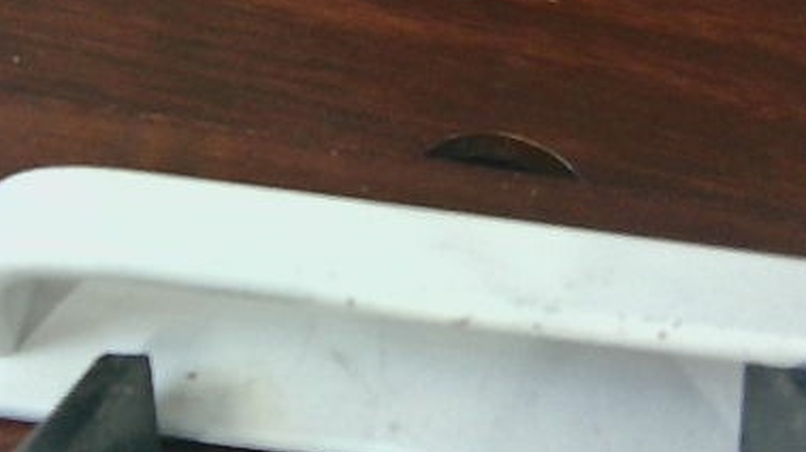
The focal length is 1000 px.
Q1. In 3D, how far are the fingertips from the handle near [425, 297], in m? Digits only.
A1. 0.032

